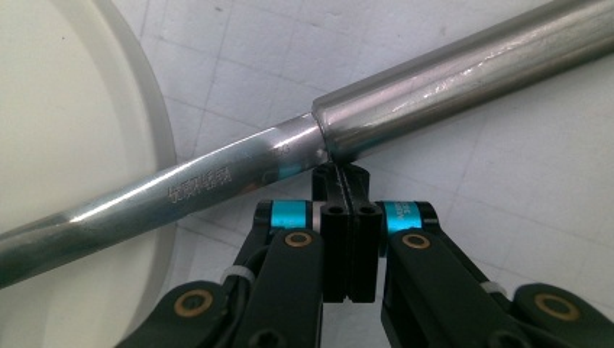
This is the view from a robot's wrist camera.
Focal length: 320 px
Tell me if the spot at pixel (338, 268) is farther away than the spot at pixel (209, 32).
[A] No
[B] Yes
[A]
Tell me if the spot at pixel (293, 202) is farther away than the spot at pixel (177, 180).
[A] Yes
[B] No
[B]
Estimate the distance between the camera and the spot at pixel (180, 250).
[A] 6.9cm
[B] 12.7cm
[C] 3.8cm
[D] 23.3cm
[B]
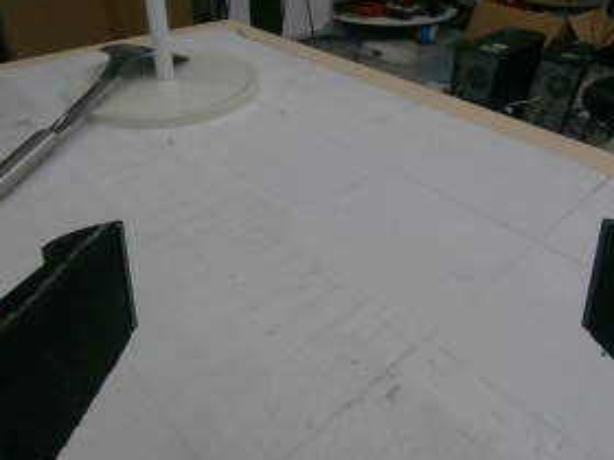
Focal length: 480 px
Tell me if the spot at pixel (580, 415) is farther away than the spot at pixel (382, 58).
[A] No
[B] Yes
[A]
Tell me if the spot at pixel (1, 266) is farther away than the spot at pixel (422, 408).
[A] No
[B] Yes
[B]
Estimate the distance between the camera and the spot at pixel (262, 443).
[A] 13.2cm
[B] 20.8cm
[B]
